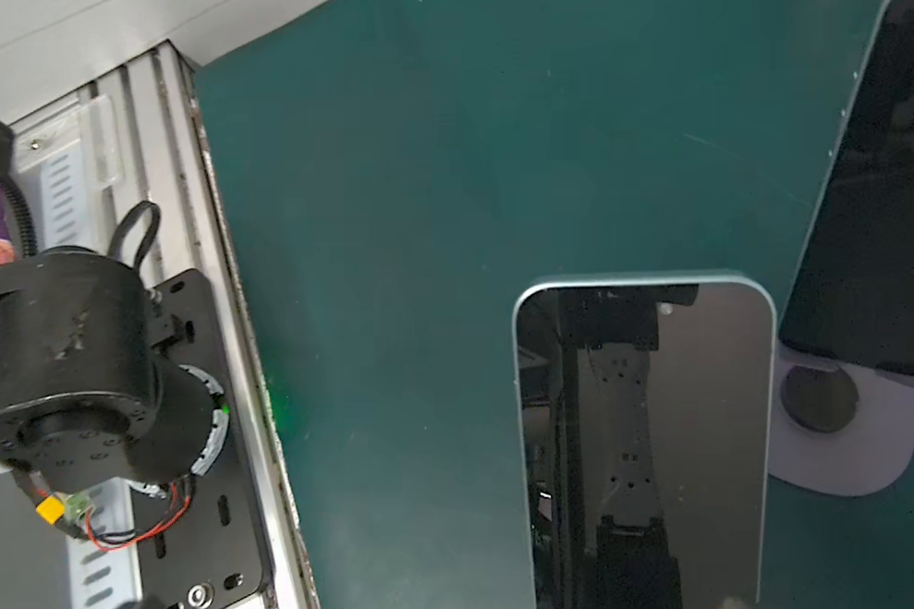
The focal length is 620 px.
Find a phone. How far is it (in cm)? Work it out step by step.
Position in the image: (645, 486)
Edges: (526, 491), (764, 491)
Apparent size = 764 − 526 = 238 px
Physical size ≈ 7.0 cm
Distance = focal length × physical size / apparent size = 620 × 7.0 / 238 = 18.2 cm
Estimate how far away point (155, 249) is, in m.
0.444
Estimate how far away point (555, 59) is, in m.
0.425
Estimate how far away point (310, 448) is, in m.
0.355
